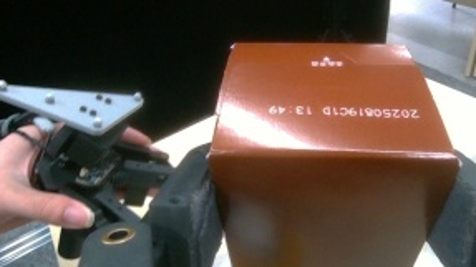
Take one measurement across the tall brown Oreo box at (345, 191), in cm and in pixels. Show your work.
Physical span ≈ 5.2 cm
Edges: (218, 191), (448, 191)
Span in the image = 448 − 218 = 230 px
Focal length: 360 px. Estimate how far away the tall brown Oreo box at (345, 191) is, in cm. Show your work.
Depth = focal length × physical span / span in the image = 360 × 5.2 / 230 = 8.1 cm
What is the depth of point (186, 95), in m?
1.28
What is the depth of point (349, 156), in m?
0.07
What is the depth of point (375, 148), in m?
0.08
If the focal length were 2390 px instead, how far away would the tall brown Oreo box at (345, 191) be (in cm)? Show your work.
Depth = focal length × physical span / span in the image = 2390 × 5.2 / 230 = 54.0 cm
